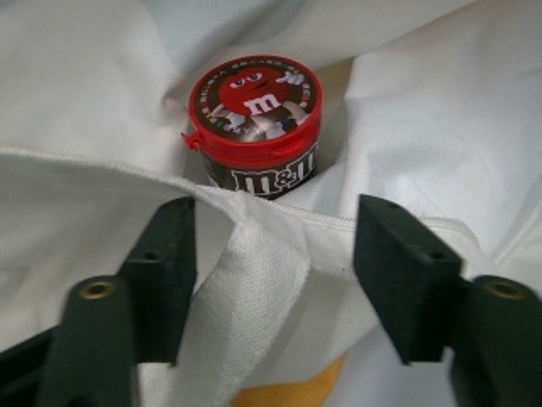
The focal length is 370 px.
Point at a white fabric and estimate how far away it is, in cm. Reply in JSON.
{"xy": [41, 85], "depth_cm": 17.6}
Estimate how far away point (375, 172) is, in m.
0.18
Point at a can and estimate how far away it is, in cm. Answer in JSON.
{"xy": [256, 97], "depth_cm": 17.1}
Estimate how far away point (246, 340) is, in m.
0.09
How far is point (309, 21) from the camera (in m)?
0.22
